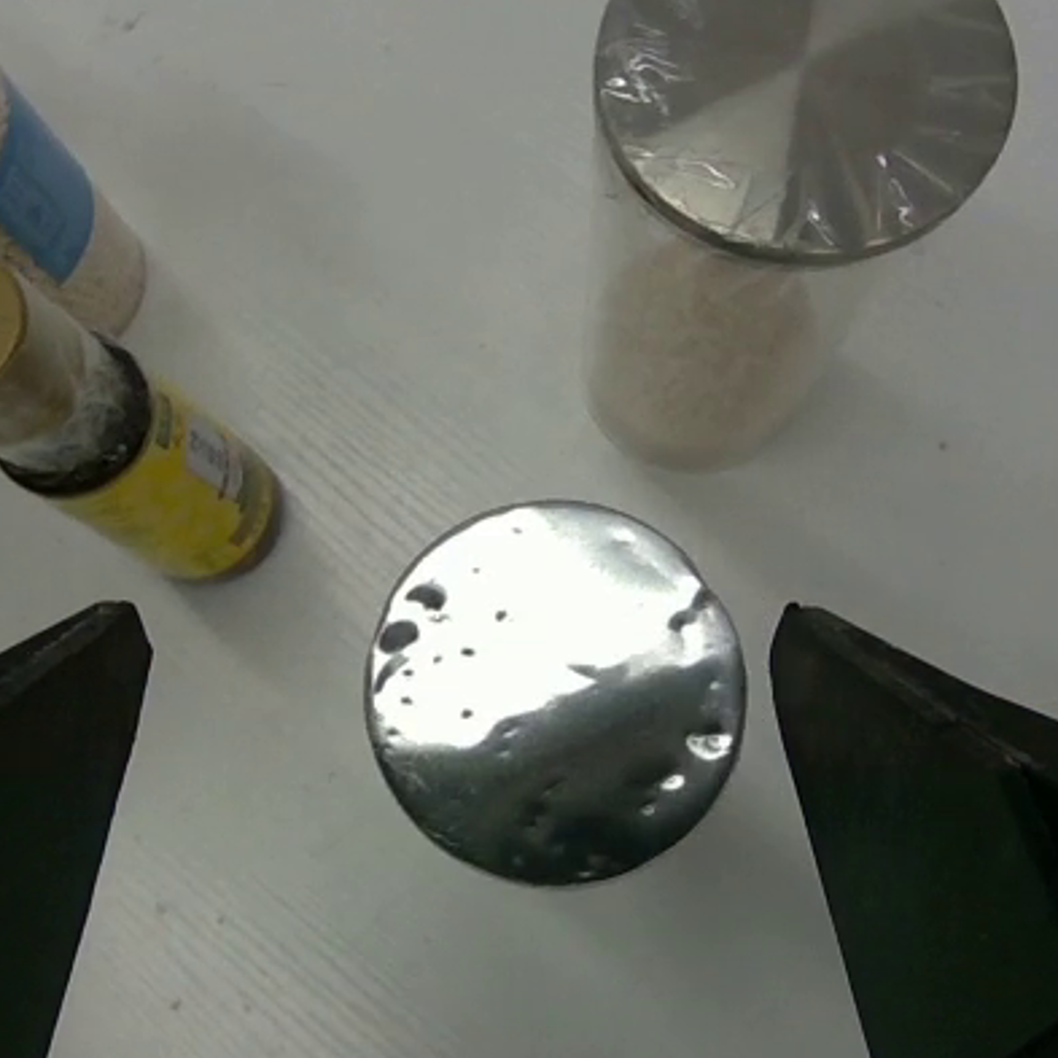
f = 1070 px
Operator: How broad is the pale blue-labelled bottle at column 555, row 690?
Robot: About 0.056 m.
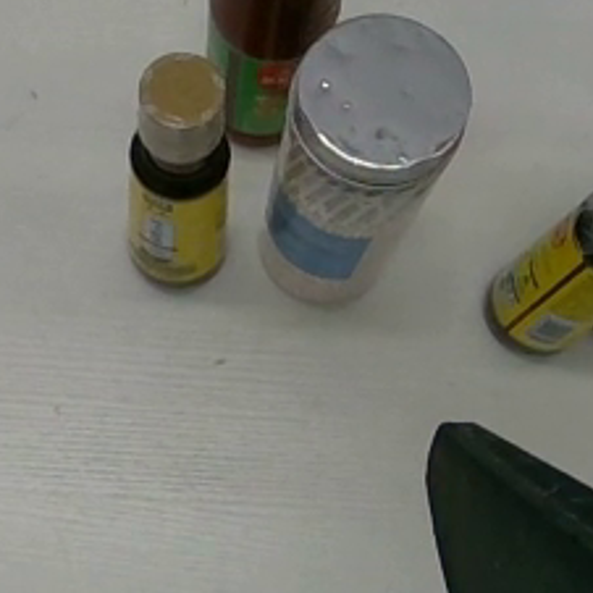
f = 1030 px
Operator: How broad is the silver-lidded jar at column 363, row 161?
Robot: About 0.051 m.
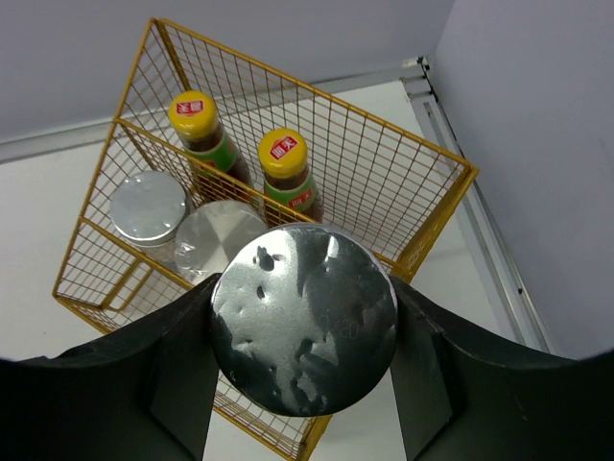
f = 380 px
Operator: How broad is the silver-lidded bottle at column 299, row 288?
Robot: About 0.055 m.
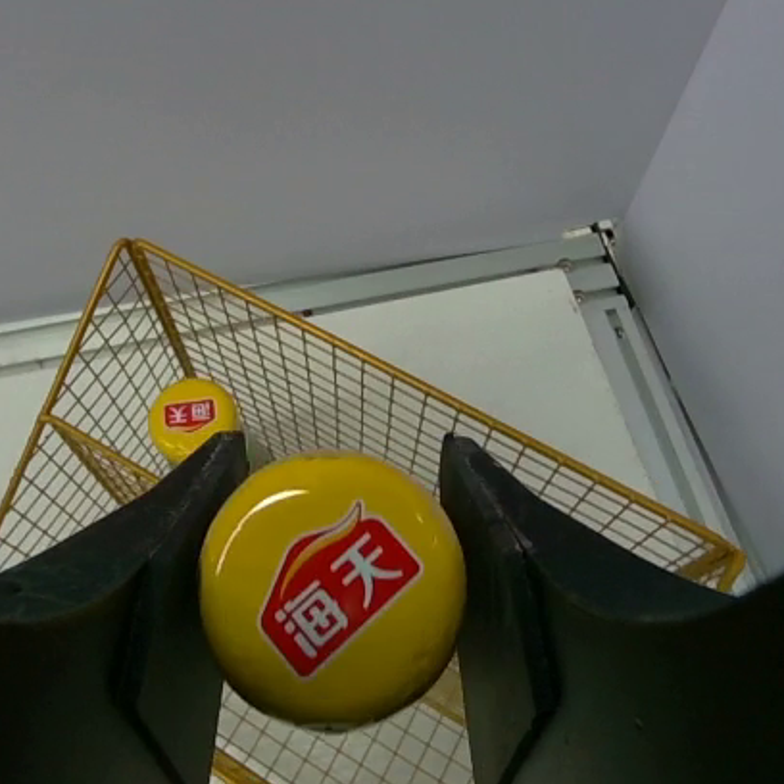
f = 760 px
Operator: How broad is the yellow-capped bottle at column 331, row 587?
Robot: About 0.034 m.
